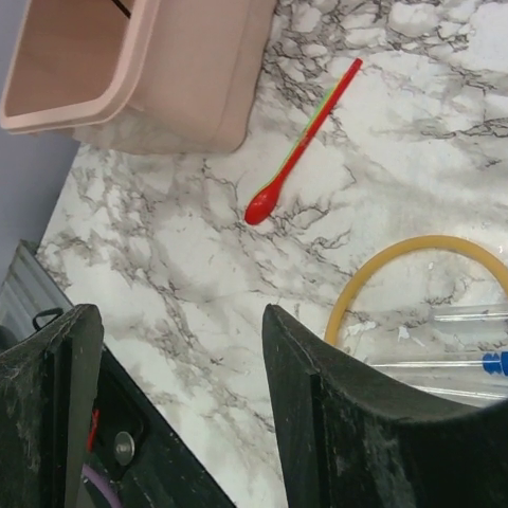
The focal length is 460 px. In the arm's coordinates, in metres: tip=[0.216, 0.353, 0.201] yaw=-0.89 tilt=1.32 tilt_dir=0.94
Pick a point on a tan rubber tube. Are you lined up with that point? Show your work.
Tan rubber tube: pixel (453, 243)
Where the gripper would land if lowered straight down: (404, 360)
Gap right in the picture ≈ 0.041 m
Gap up in the picture ≈ 0.061 m
Picture right, in the arm's axes = (cos(yaw), sin(yaw)) = (cos(-0.89), sin(-0.89)) = (0.629, -0.777)
Picture up, in the arm's axes = (-sin(yaw), cos(yaw)) = (0.777, 0.629)
Move = gap right × picture right + gap up × picture up = 0.041 × (0.629, -0.777) + 0.061 × (0.777, 0.629) = (0.073, 0.007) m
Target = tip + move = (0.216, 0.353) + (0.073, 0.007) = (0.289, 0.360) m
Distance to move = √(0.073² + 0.007²) = 0.073 m
Lined up (within 0.02 m)? 0.073 ≥ 0.02, so no
